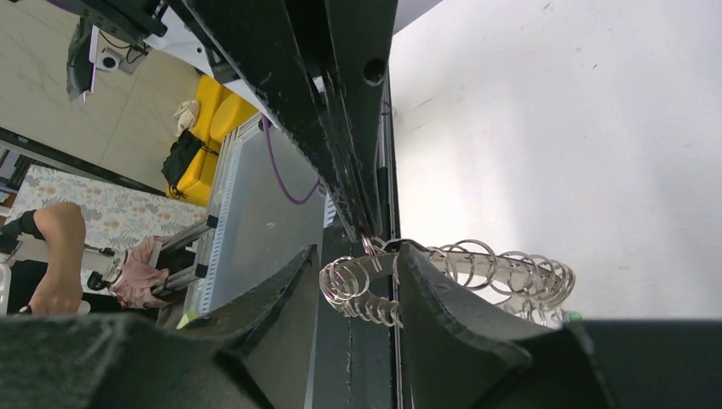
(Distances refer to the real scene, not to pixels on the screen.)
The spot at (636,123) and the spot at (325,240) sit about 42 cm from each other.
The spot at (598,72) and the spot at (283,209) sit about 53 cm from each other.
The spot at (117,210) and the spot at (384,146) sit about 222 cm from each other.
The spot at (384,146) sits 58 cm from the camera.
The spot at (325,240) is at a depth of 59 cm.
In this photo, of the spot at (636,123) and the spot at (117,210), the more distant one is the spot at (117,210).
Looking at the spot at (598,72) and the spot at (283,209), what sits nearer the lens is the spot at (598,72).
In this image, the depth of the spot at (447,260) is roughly 16 cm.
